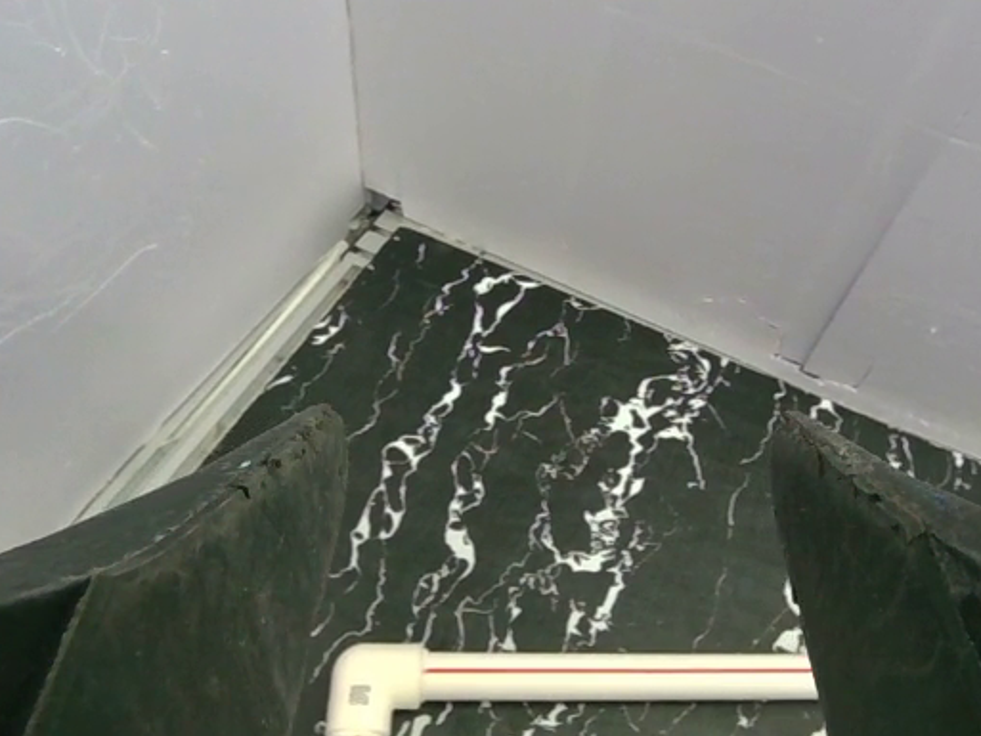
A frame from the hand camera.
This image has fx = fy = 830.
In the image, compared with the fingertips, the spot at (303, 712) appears lower.
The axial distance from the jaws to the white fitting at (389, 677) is 5.6 cm.
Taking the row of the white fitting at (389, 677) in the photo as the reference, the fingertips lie above it.
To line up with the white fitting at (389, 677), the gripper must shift left.
